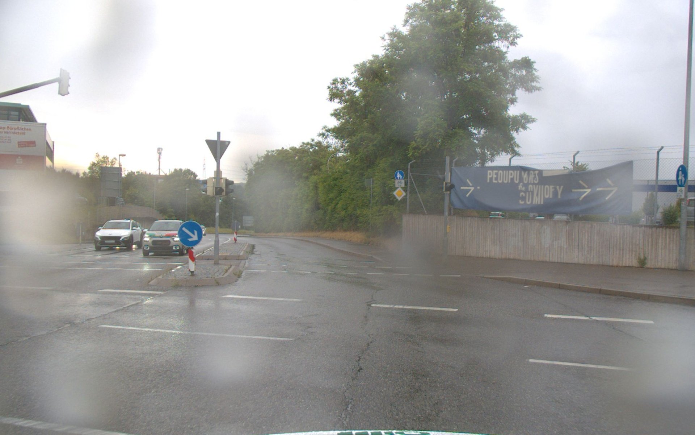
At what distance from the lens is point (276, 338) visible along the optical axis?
7562 millimetres

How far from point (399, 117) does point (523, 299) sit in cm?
1859

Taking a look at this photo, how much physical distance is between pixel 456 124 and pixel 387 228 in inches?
242

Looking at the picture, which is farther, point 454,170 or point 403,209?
point 403,209

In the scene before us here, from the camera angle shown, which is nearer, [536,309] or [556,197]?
[536,309]

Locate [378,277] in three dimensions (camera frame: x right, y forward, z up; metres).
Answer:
(0.65, 14.89, -1.55)

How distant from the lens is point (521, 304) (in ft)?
34.8

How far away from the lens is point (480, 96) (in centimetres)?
2432

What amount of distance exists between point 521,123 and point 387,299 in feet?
54.5

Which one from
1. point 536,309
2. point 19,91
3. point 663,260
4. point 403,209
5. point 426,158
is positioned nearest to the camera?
point 536,309

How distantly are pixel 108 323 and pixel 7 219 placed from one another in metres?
37.8

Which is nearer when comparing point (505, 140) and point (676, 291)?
point (676, 291)

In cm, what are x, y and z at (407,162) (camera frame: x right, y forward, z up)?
(270, 2922, 245)

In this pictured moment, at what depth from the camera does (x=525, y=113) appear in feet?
82.9

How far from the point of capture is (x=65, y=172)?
2946 inches

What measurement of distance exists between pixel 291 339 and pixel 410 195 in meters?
17.6

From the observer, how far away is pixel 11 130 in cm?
7412

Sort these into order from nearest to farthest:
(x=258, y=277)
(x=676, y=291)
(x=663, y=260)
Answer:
(x=676, y=291) → (x=258, y=277) → (x=663, y=260)

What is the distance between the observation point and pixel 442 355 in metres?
6.61

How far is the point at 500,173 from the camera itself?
20.6 m

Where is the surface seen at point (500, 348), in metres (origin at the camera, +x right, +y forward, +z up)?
(1.73, 6.84, -1.50)

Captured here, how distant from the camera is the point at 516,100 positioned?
28224 millimetres

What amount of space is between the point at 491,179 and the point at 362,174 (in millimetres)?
19413
